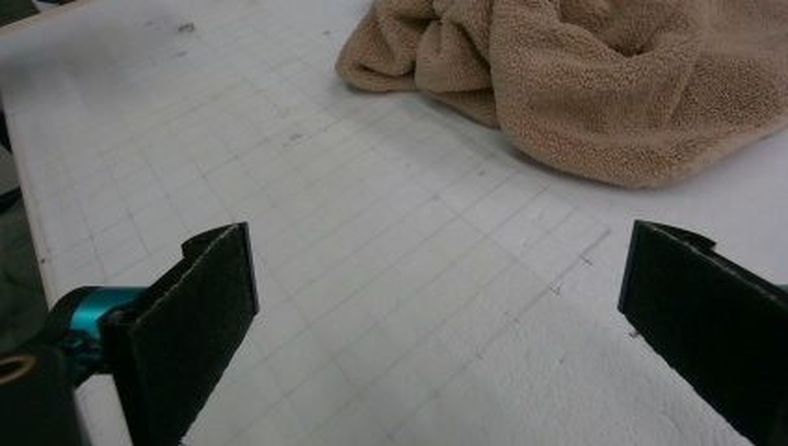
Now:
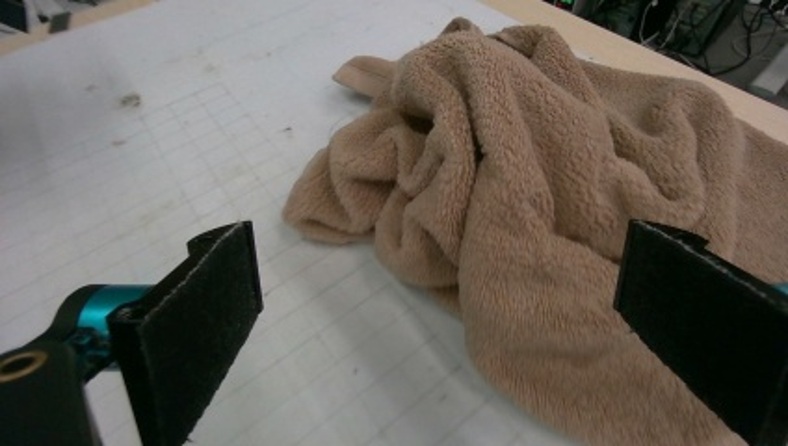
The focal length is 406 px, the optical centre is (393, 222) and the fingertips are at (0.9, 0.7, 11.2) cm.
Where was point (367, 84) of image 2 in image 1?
out of view
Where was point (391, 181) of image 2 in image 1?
[427, 17]
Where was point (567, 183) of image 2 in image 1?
out of view
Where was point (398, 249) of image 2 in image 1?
[438, 53]
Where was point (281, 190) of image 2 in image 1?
[327, 67]
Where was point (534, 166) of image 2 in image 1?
out of view
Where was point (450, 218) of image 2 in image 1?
[480, 4]
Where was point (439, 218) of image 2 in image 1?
[472, 5]
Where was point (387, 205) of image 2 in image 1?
[425, 35]
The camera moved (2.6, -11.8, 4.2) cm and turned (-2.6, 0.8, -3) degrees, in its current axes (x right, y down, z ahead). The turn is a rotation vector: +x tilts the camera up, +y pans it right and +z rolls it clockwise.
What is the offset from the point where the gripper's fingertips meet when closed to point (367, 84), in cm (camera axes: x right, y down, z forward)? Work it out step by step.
In image 1: out of view, so can't triangulate
Estimated depth ~ 31.6 cm
Right of the camera = (x - centre x) * depth / focal length = (367 - 393) * 31.6 / 406 = -2.0 cm
Down from the camera = (y - centre y) * depth / focal length = (84 - 222) * 31.6 / 406 = -10.7 cm
From the fingertips = (right, down, depth) - fingertips = (-2.0, -10.7, 31.6) - (0.9, 0.7, 11.2) = (-2.9, -11.4, 20.4) cm
Would closing now pinch that exact spot? no
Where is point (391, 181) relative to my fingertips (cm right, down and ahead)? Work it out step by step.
In image 1: (427, 17)
Lens distortion: small
With the camera's turn undone = (427, 17) rotated by (2.6, -0.8, 3) degrees = (433, -4)
Parallax in y = -4 - 181 = -185 px
Pixels from centre = -4 - 222 = -226 px
Depth = (focal length * move down - pixels from centre * move ahead) / parallax = (406 * (-11.8) - (-226) * 4.2) / (-185) = (-4790.8 - (-949.2)) / (-185) = -3841.6 / (-185) = 20.8 cm
Right of the camera = (x - centre x) * depth / focal length = (391 - 393) * 20.8 / 406 = -0.1 cm
Down from the camera = (y - centre y) * depth / focal length = (181 - 222) * 20.8 / 406 = -2.1 cm
From the fingertips = (right, down, depth) - fingertips = (-0.1, -2.1, 20.8) - (0.9, 0.7, 11.2) = (-1.0, -2.8, 9.6) cm
Would closing now pinch that exact spot? no
